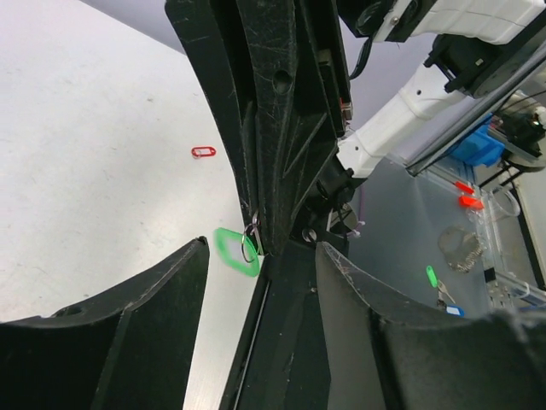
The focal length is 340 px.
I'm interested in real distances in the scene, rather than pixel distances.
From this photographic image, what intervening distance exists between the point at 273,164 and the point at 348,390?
97 millimetres

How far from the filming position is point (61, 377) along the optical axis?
2.15 inches

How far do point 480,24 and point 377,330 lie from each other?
0.39 metres

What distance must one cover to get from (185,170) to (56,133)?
0.711 ft

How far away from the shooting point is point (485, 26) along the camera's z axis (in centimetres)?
34.0

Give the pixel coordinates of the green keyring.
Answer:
[236, 254]

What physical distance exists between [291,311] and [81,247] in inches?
13.13

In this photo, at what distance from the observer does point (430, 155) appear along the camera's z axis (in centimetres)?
83.1

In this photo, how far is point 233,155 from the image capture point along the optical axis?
0.16 metres

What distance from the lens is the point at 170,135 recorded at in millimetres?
642

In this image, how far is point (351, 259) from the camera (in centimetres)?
65.9

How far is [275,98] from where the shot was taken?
14.4cm

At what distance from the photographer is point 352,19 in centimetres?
23.3

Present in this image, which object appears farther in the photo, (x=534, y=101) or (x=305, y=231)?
(x=534, y=101)

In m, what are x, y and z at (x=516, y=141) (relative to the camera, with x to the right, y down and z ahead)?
(0.940, -0.258, 1.269)

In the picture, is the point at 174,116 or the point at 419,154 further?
the point at 419,154

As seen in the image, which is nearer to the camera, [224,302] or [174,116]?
[224,302]

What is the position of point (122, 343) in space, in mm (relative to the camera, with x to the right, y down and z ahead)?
(-31, 28, 69)
